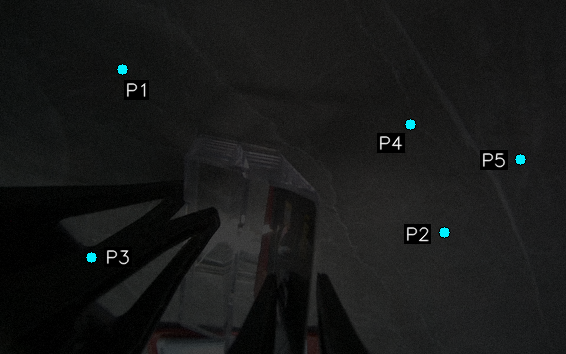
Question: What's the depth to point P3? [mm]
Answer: 78 mm

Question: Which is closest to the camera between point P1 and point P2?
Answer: Point P1

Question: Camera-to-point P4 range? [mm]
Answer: 138 mm

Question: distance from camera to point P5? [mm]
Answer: 143 mm

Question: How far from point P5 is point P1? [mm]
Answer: 282 mm

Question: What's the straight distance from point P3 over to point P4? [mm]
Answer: 180 mm

